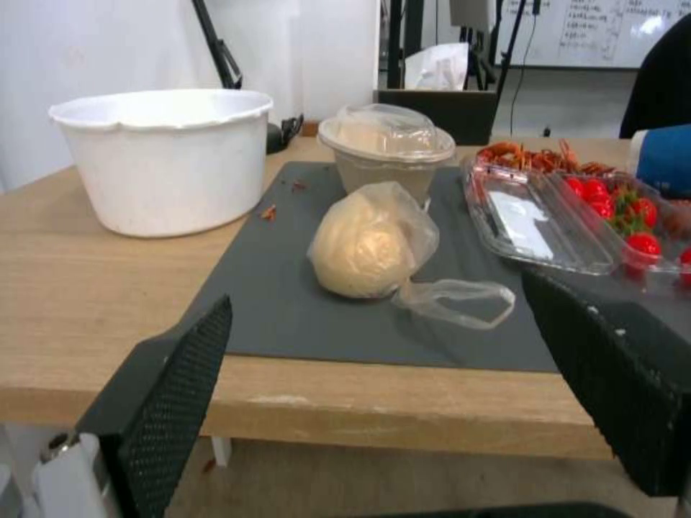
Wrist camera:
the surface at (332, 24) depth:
69 centimetres
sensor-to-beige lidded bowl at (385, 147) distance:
35 centimetres
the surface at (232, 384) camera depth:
22 centimetres
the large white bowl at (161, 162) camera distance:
32 centimetres
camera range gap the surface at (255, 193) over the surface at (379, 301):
15 centimetres
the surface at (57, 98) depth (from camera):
80 centimetres
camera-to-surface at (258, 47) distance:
75 centimetres
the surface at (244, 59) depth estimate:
75 centimetres
